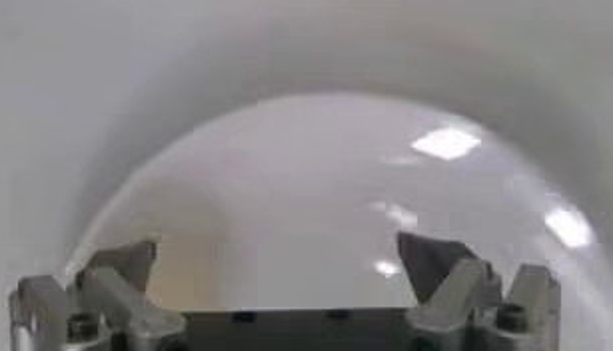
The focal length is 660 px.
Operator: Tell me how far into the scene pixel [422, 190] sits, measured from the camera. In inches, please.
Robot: 14.4 in, roughly.
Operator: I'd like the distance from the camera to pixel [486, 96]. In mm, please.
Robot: Roughly 380 mm from the viewpoint.
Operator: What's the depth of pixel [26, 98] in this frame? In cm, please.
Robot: Pixel [26, 98] sits about 36.8 cm away.
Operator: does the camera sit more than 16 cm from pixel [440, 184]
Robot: yes
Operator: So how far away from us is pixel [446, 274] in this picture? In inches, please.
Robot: Depth: 7.8 in.
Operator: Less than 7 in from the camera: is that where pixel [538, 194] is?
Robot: no
